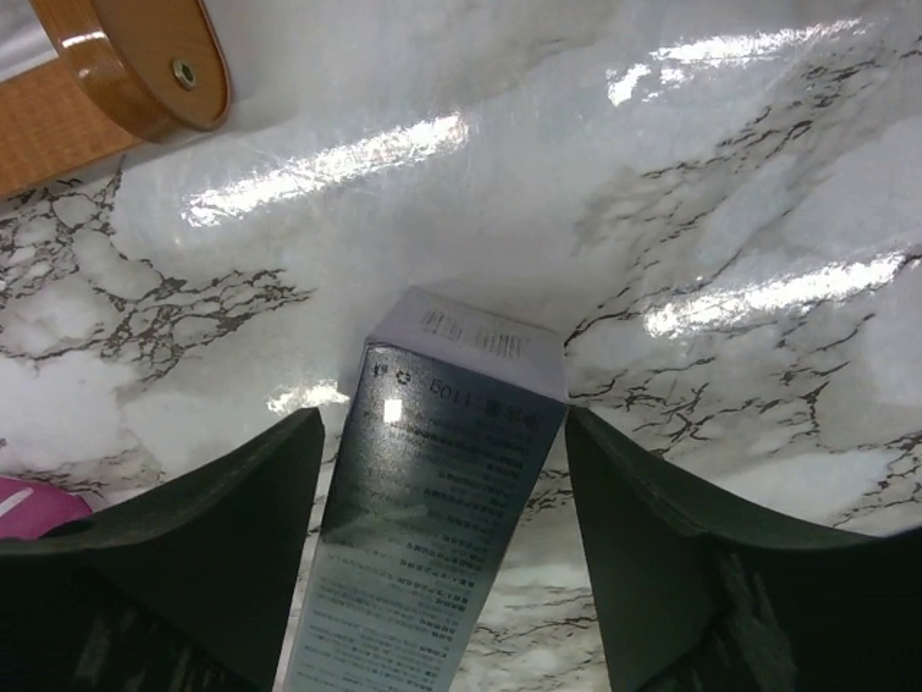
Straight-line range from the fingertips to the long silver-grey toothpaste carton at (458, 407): 34 millimeters.
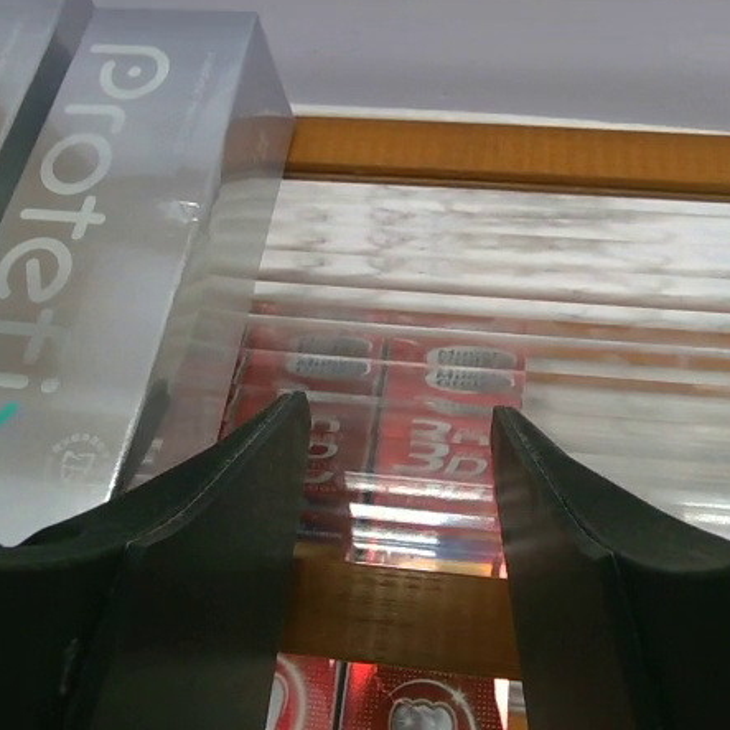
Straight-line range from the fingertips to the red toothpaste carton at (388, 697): 120 millimeters.
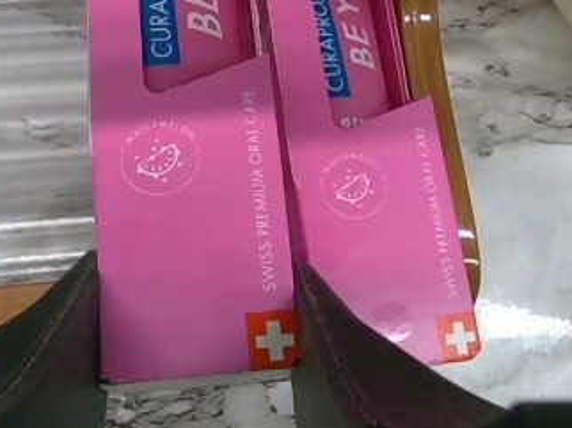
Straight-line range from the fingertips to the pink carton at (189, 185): 21 millimeters.
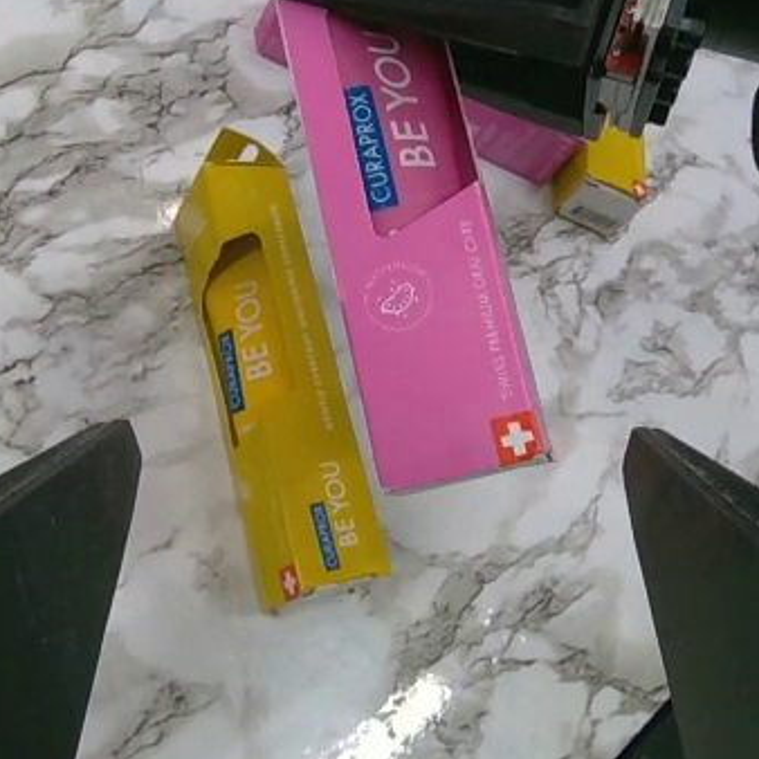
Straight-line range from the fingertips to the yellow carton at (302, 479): 142 millimeters.
